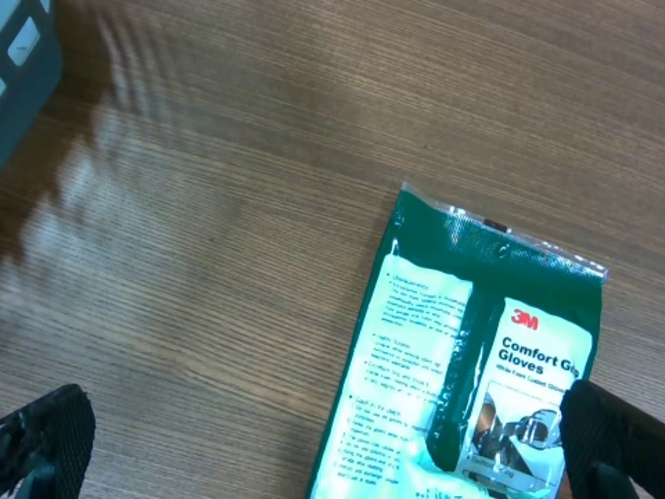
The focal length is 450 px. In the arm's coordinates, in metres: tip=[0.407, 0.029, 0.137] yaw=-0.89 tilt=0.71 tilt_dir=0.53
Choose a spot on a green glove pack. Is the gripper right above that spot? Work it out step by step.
Green glove pack: pixel (475, 340)
Spot straight below the gripper: (290, 380)
Gap right in the picture ≈ 0.097 m
Gap up in the picture ≈ 0.022 m
Picture right, in the arm's axes = (cos(yaw), sin(yaw)) = (cos(-0.89), sin(-0.89)) = (0.629, -0.777)
Picture up, in the arm's axes = (-sin(yaw), cos(yaw)) = (0.777, 0.629)
Move = gap right * picture right + gap up * picture up = 0.097 * (0.629, -0.777) + 0.022 * (0.777, 0.629) = (0.078, -0.062) m
New position = tip + move = (0.407, 0.029) + (0.078, -0.062) = (0.485, -0.033) m
Distance to move = sqrt(0.078^2 + (-0.062)^2) = 0.100 m
Lined up (within 0.02 m)? 0.100 >= 0.02, so no
